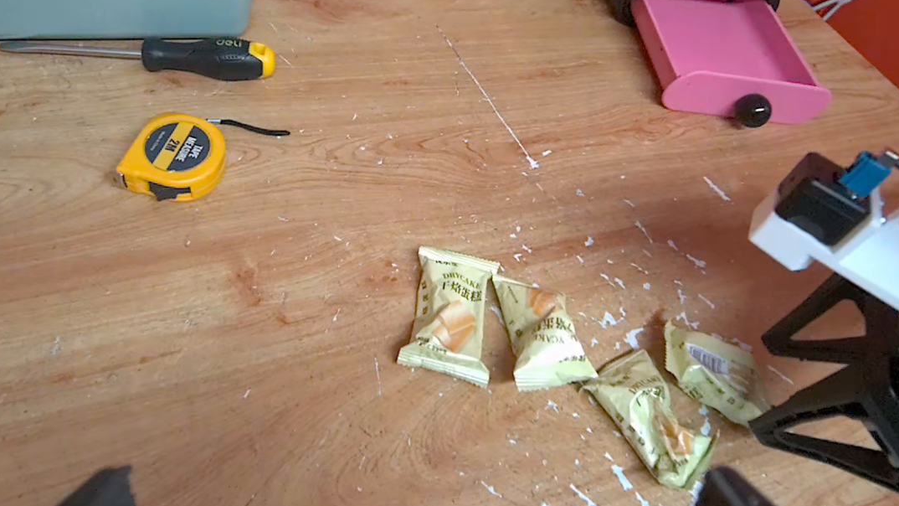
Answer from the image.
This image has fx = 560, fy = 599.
Q1. whats the distance to the yellow tape measure @ (172, 167) from the gripper fingers
I need it in mm.
A1. 311 millimeters

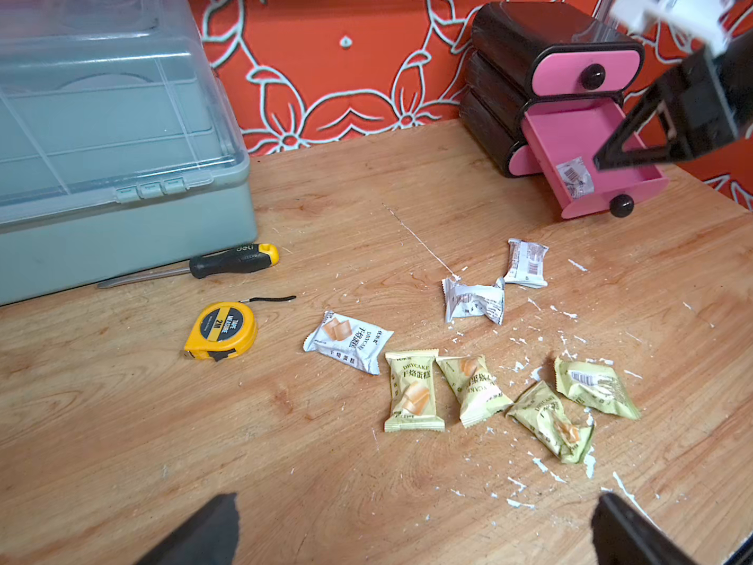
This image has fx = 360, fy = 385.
Q2. whats the distance to the yellow tape measure from the gripper fingers
I need it in mm.
A2. 322 millimeters

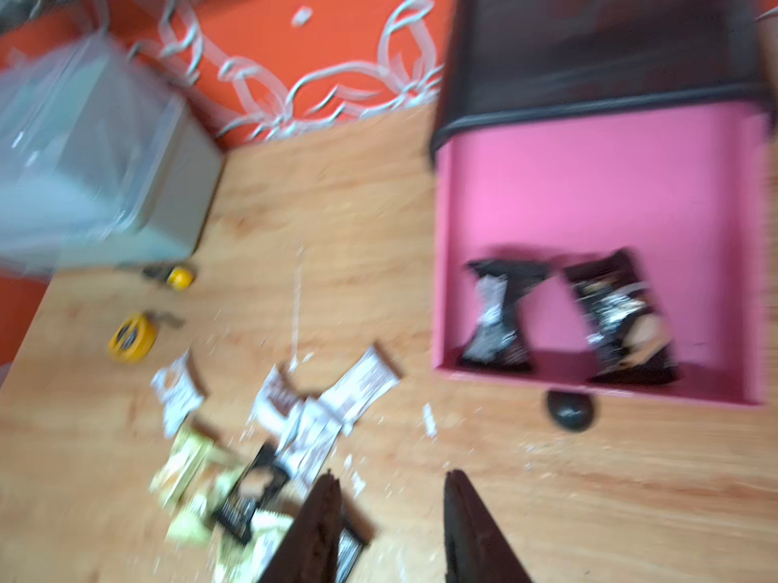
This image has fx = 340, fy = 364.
Q3. whats the distance to the black packet @ (629, 339) from the gripper fingers
I need it in mm.
A3. 171 millimeters

